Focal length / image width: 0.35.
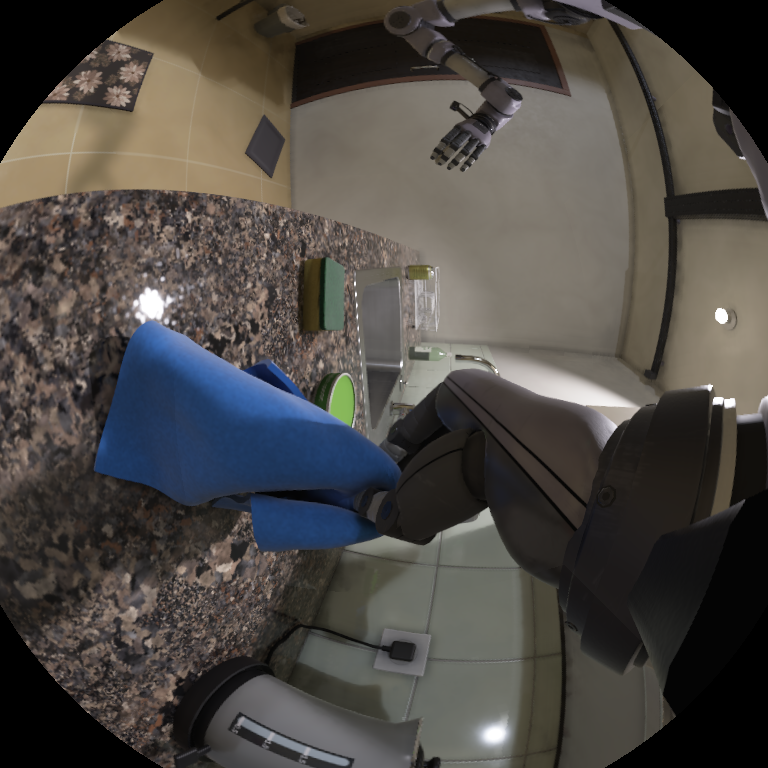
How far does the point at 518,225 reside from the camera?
1.323 m

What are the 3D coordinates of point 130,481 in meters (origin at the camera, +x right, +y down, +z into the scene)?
(-0.162, 0.062, 0.107)

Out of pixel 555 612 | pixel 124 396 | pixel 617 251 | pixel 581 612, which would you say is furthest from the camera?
pixel 617 251

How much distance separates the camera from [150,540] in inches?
4.42

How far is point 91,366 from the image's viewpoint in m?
0.084

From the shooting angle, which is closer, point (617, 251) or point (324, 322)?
point (324, 322)

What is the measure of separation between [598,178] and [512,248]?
3.008ft

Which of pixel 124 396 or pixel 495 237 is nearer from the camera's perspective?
pixel 124 396

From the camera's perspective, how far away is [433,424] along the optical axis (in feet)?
0.444

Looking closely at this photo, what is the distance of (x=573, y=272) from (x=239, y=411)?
6.413ft

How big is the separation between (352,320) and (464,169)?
15.04 inches

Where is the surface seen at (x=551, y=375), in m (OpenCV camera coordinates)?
(0.905, -0.046, 1.247)

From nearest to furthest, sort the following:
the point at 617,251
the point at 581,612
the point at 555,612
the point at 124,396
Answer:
the point at 581,612
the point at 124,396
the point at 555,612
the point at 617,251

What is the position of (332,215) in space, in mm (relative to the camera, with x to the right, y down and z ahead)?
(-353, -1156, 1557)

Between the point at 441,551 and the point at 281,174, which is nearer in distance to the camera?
the point at 441,551

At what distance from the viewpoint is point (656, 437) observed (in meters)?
0.026

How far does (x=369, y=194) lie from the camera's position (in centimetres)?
144.6

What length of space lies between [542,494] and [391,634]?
486mm

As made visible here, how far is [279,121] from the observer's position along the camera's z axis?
113.3 cm

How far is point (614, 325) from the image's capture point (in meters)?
1.390

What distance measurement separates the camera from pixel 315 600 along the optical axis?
0.358 metres

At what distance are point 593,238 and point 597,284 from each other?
1.049 feet

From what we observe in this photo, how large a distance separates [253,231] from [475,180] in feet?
5.544
